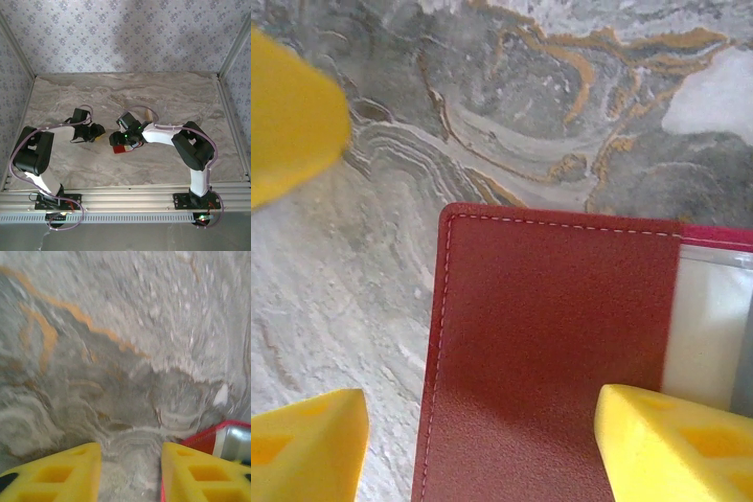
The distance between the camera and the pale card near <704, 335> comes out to 8.6cm.
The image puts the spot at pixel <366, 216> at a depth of 12.8cm.
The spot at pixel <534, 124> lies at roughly 10.0cm from the camera.
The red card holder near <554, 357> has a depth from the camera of 10.0cm.
